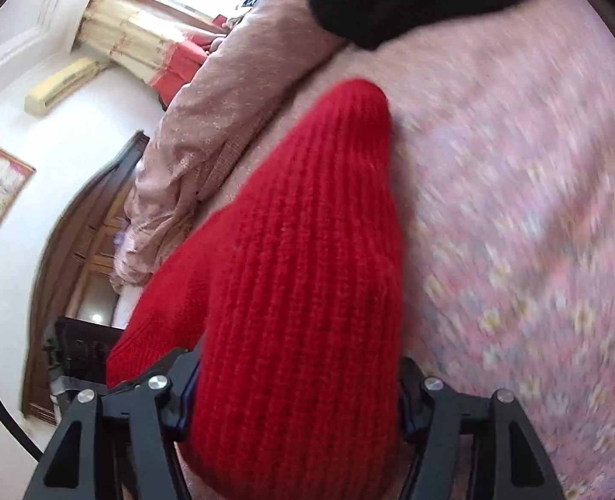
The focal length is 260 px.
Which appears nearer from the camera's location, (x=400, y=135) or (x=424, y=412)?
(x=424, y=412)

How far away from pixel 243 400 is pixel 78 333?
184mm

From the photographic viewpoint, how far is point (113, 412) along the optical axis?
5.1 centimetres

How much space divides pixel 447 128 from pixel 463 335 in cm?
12.3

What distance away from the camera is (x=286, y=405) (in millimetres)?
59

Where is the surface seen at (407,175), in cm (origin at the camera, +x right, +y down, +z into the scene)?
(6.1, -4.6, 14.8)

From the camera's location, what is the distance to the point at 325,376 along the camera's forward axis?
0.063 meters

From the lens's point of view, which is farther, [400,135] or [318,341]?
[400,135]

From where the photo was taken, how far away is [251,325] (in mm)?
70

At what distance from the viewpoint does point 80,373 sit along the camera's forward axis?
0.400ft

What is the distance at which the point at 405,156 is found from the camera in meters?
0.156

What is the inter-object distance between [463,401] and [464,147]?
12.6cm

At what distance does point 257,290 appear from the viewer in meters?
0.074

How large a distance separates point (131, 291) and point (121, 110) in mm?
1831

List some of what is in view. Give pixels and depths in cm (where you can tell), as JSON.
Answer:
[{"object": "pink quilt", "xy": [218, 112], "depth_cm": 38.7}, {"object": "curtained window", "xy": [142, 34]}, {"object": "wooden headboard", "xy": [86, 245], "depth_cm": 114.3}]

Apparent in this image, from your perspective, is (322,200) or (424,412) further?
(322,200)

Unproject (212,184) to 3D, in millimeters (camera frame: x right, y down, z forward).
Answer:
(-193, -136, 501)

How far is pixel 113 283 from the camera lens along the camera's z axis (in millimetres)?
1032
